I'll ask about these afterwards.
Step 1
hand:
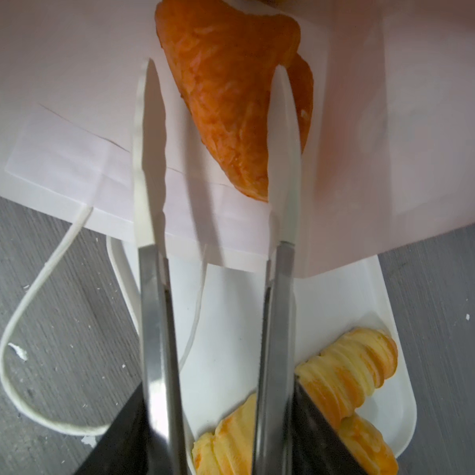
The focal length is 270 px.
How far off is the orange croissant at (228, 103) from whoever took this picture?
13.1 centimeters

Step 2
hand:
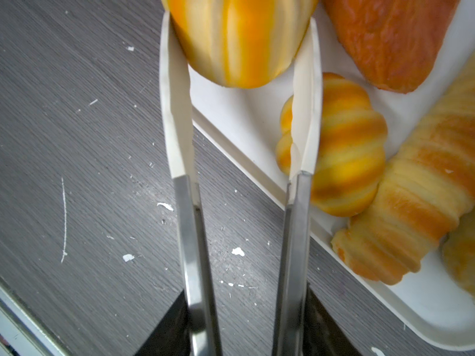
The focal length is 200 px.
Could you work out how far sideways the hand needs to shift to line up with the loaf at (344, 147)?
right: 5.5 centimeters

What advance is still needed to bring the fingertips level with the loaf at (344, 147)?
4.3 centimeters

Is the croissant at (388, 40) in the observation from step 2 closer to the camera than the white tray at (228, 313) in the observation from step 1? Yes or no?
yes

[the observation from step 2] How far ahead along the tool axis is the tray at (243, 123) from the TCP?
10.6 centimeters

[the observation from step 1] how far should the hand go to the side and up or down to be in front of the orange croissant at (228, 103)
right: 0.6 centimeters, up: 8.5 centimeters

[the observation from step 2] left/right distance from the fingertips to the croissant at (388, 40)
right: 8.6 centimeters

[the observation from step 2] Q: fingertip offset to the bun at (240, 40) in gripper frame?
left: 0.2 centimeters, up: 9.9 centimeters, forward: 4.5 centimeters

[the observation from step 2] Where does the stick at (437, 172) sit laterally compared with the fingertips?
right: 11.7 centimeters

